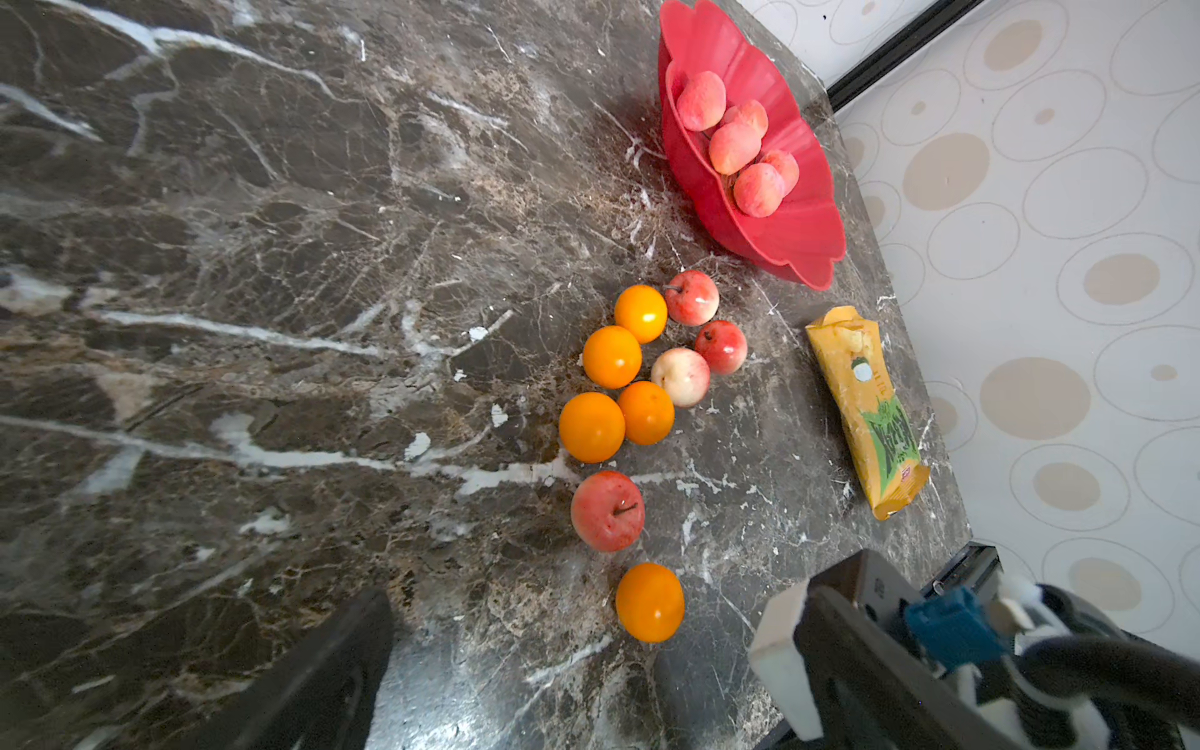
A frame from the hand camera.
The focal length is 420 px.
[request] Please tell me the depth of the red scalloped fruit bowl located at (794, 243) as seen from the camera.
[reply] 41.4 centimetres
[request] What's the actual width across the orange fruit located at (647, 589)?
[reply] 3.3 centimetres
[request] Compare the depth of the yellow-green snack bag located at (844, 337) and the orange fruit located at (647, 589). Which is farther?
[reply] the yellow-green snack bag
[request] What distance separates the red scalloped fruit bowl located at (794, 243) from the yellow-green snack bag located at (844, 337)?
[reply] 10.4 centimetres
